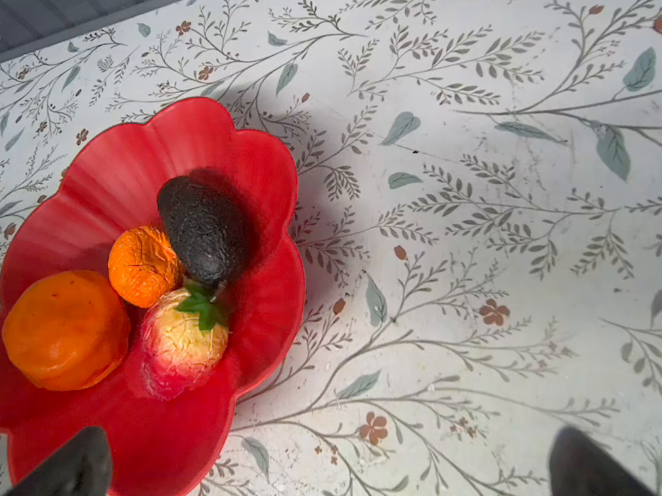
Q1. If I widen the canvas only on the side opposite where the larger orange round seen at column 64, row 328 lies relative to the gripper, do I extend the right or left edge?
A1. Right.

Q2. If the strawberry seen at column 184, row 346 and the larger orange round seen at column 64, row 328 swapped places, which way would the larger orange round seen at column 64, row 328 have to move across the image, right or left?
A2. Right.

